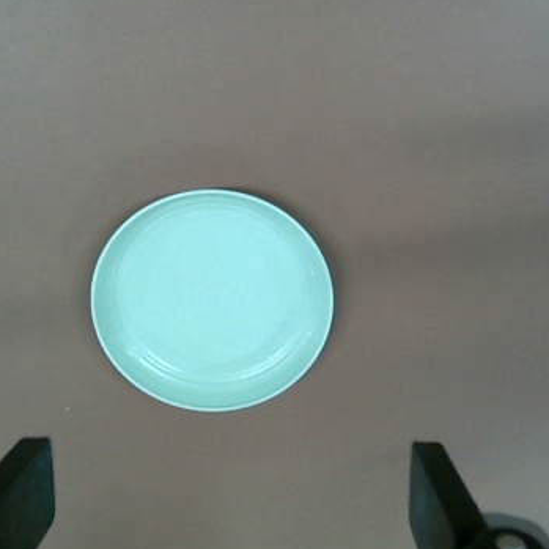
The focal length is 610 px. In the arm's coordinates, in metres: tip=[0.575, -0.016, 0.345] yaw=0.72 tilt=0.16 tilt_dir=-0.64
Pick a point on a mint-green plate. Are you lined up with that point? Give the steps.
Mint-green plate: at (213, 287)
Spot straight below the gripper: (244, 197)
Error right in the picture ≈ -0.029 m
Error up in the picture ≈ -0.083 m
Picture right, in the arm's axes = (cos(yaw), sin(yaw)) = (cos(0.72), sin(0.72)) = (0.752, 0.659)
Picture up, in the arm's axes = (-sin(yaw), cos(yaw)) = (-0.659, 0.752)
Move = error right × picture right + error up × picture up = -0.029 × (0.752, 0.659) + (-0.083) × (-0.659, 0.752) = (0.033, -0.082) m
Goal = tip + move = (0.575, -0.016) + (0.033, -0.082) = (0.608, -0.098) m
Distance to move = √(0.033² + (-0.082)²) = 0.088 m
Lined up (within 0.02 m)? 0.088 ≥ 0.02, so no
